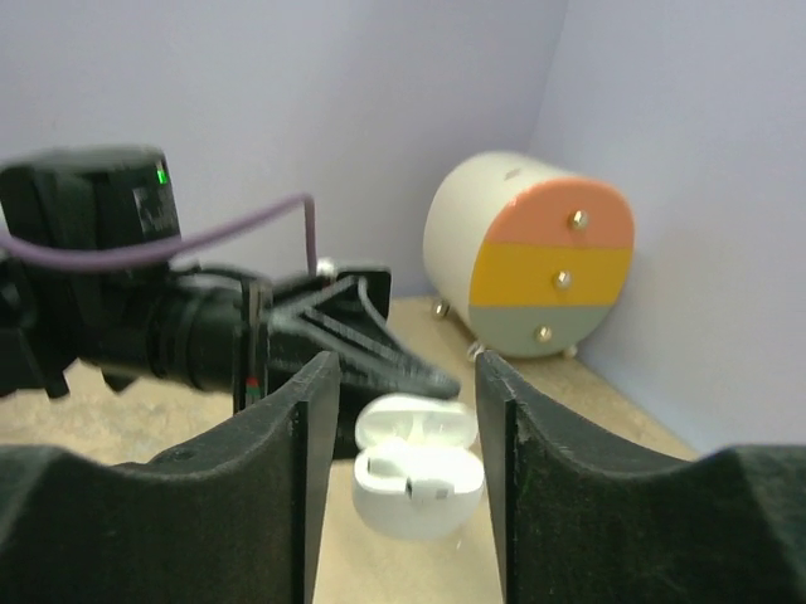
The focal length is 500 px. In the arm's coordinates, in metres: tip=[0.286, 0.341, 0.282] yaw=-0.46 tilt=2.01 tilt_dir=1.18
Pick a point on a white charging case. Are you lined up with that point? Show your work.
White charging case: at (418, 478)
Spot straight below the gripper: (386, 489)
Error right in the image ≈ 0.011 m
Error up in the image ≈ 0.002 m
Image right, in the arm's axes = (cos(yaw), sin(yaw)) = (cos(-0.46), sin(-0.46)) = (0.896, -0.444)
Image up, in the arm's axes = (-sin(yaw), cos(yaw)) = (0.444, 0.896)
Move = error right × image right + error up × image up = 0.011 × (0.896, -0.444) + 0.002 × (0.444, 0.896) = (0.011, -0.003) m
New position = tip + move = (0.286, 0.341) + (0.011, -0.003) = (0.297, 0.338) m
Length of the move = √(0.011² + (-0.003)²) = 0.011 m
Lined up (within 0.02 m)? 0.011 < 0.02, so yes
